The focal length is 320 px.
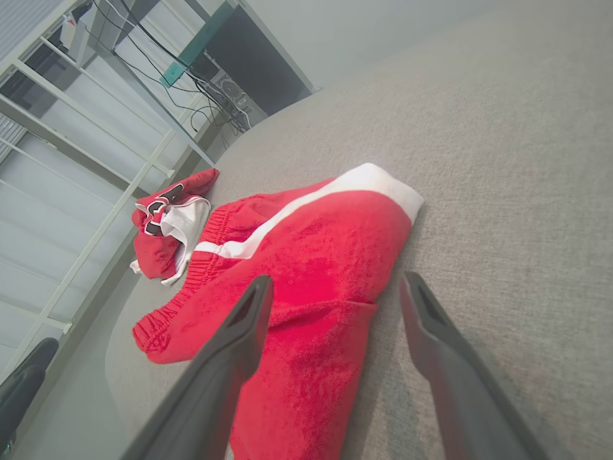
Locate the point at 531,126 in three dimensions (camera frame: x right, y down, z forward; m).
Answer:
(0.118, -0.054, 0.155)

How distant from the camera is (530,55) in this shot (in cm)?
19.1

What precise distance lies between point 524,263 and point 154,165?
5.952 ft

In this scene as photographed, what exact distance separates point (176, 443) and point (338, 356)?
0.079m

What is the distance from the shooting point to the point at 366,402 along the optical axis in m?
0.137

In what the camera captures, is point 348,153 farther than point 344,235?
Yes

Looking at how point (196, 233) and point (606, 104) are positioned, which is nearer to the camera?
point (606, 104)

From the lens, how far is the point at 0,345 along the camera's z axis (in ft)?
4.569

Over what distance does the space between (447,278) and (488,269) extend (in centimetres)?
1.8

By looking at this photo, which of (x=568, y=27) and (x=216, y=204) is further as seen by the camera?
(x=216, y=204)

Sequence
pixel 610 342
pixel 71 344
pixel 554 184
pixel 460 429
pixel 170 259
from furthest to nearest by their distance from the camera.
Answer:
pixel 71 344 → pixel 170 259 → pixel 554 184 → pixel 610 342 → pixel 460 429

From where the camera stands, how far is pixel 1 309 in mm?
1386

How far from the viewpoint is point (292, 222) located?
16.5cm

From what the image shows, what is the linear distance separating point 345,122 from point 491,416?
29.3 centimetres

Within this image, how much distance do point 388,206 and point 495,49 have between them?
17.4 centimetres

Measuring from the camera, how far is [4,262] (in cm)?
138.3

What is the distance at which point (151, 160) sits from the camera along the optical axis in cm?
167.1

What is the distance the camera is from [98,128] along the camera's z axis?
5.037ft

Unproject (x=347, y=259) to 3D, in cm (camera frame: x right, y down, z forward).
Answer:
(1.8, 1.3, 14.0)

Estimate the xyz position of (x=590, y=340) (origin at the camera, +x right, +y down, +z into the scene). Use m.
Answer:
(0.091, 0.036, 0.093)

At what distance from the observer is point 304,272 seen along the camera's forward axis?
5.87 inches

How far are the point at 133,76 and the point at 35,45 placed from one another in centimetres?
61.1

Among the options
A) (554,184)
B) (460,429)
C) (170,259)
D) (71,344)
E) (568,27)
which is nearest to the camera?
(460,429)
